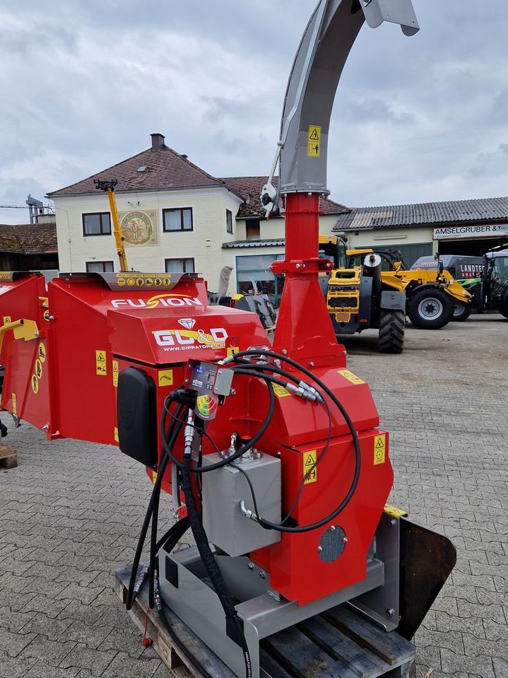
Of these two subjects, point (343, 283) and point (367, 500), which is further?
point (343, 283)

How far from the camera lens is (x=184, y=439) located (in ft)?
7.23

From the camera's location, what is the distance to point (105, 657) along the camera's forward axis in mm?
2443

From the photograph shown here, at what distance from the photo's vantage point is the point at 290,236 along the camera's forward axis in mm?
2273

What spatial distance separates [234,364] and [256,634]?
99 cm

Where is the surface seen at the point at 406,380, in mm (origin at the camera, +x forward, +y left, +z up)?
(8795, -2470, -676)

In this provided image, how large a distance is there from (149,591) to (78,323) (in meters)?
1.49

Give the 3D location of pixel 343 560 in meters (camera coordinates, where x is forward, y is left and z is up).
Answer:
(2.18, -0.36, -0.90)

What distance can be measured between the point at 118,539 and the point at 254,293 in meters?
12.7

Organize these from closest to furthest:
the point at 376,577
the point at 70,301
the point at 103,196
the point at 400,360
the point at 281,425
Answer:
the point at 281,425, the point at 376,577, the point at 70,301, the point at 400,360, the point at 103,196

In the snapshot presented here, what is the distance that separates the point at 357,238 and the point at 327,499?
24.3 meters

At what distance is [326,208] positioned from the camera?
26.9 meters

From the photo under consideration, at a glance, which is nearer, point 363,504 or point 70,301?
point 363,504

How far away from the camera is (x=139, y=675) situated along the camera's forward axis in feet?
7.66

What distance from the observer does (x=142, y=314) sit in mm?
2559

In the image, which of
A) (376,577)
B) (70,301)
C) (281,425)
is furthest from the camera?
(70,301)

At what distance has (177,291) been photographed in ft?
11.4

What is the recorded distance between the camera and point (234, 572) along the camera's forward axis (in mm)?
2469

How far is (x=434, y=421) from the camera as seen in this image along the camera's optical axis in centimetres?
645

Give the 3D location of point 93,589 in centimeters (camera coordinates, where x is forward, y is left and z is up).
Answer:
(297, 90, -141)

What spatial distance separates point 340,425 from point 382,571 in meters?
0.79

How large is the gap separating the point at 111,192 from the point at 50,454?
2798mm

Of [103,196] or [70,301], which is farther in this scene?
[103,196]
